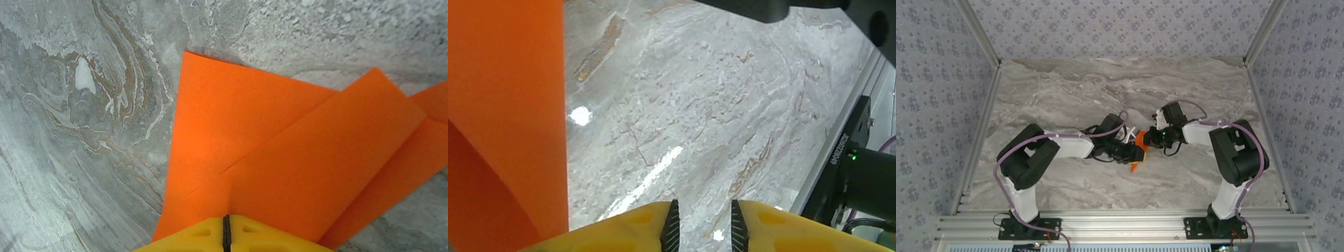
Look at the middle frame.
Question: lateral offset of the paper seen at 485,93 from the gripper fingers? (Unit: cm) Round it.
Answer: Seen from the wrist camera, the paper seen at 485,93 is offset from the fingertips by 5 cm to the left.

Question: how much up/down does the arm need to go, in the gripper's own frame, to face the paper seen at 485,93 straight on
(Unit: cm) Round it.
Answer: To line the gripper up with the paper seen at 485,93 in its own frame, it must move 3 cm up.

